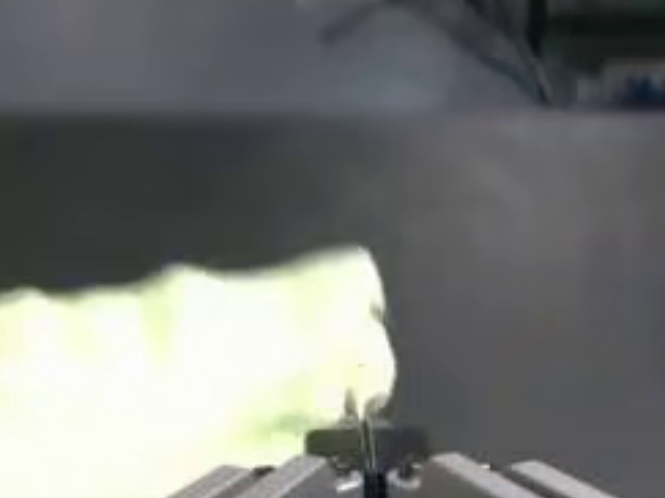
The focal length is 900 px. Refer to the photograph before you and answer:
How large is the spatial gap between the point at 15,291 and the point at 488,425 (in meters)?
0.184

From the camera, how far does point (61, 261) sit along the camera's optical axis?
35.3 cm

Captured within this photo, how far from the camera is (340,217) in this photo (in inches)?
14.53

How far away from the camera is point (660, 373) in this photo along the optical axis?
29.1 cm

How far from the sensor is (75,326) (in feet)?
1.021

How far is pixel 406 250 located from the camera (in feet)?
1.147

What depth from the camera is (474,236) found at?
1.163ft

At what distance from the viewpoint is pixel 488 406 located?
0.925 ft

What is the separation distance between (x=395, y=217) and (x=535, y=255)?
5.9 centimetres

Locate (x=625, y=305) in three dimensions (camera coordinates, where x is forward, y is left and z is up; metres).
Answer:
(0.317, -0.102, -0.019)

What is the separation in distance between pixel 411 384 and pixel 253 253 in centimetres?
9.4

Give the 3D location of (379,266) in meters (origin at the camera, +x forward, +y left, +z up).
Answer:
(0.340, -0.017, -0.006)

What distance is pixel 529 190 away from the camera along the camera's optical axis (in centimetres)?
37.8

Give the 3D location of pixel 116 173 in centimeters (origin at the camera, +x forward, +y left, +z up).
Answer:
(40.6, 9.8, 3.4)

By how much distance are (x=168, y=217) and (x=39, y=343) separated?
0.292 feet

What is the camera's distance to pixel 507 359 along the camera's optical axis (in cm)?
29.8
